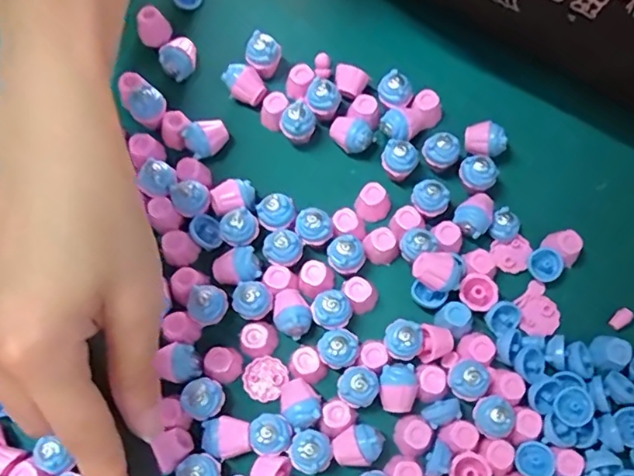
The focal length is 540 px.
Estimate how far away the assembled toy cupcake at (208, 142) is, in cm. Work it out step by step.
Edges: (181, 135), (229, 135)
Physical size ≈ 2.8 cm
Apparent size = 229 - 181 = 48 px
Distance from the camera = focal length · physical size / apparent size = 540 · 2.8 / 48 = 31.5 cm
